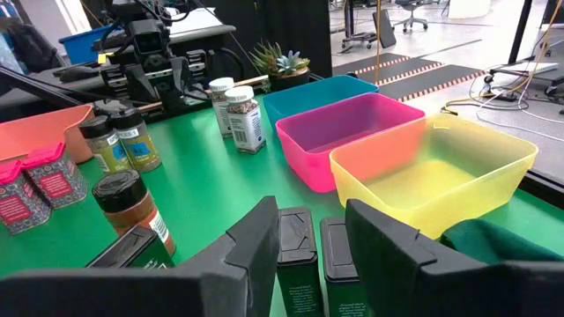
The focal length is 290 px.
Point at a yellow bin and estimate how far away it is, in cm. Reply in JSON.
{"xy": [435, 171], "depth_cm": 38.3}
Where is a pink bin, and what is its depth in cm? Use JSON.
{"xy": [318, 130], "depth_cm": 47.1}
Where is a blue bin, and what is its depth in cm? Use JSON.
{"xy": [314, 95], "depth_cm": 57.7}
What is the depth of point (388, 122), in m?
0.46
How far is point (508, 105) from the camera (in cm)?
242.2
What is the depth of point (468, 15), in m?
5.04
